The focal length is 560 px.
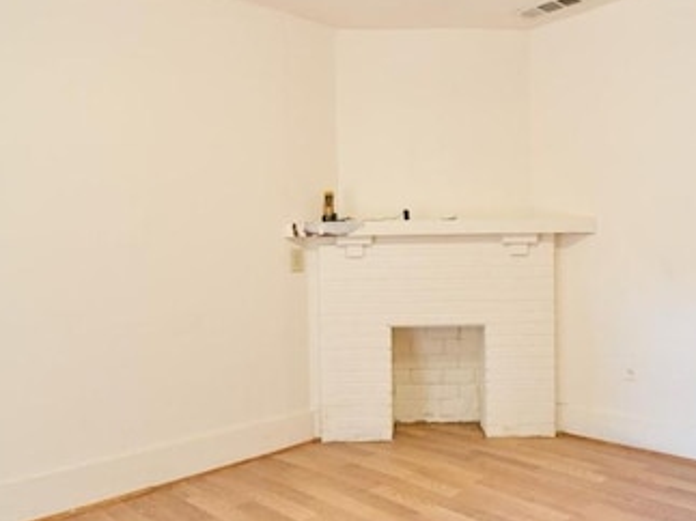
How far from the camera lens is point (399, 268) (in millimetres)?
3416

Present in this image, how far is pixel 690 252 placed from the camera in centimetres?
274

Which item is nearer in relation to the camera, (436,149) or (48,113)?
(48,113)

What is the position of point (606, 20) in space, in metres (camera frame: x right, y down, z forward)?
(1.52, -1.40, 3.07)

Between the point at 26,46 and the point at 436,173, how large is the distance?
2.18 metres

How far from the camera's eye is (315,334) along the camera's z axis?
3.53 m

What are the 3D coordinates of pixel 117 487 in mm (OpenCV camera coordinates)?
(-1044, 1065, 2833)

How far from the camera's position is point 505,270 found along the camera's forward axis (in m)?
3.32

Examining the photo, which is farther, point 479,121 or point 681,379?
point 479,121

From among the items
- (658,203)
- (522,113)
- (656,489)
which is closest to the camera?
(656,489)

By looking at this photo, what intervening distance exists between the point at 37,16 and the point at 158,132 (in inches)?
25.9

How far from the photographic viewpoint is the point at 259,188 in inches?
131

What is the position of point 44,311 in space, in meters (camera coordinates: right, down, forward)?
(-1.29, 0.22, 2.68)

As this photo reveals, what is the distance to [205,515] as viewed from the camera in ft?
8.45

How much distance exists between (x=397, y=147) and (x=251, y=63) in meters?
1.00

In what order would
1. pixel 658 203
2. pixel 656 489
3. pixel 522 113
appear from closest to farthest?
pixel 656 489 < pixel 658 203 < pixel 522 113

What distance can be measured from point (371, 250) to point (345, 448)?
1.17m

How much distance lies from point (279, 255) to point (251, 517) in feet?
4.77

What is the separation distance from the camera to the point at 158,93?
298 centimetres

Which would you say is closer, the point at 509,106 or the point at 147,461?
the point at 147,461

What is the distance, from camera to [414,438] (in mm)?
3396

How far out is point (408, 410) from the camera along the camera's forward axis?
3.72 meters

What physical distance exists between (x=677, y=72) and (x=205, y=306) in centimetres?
281
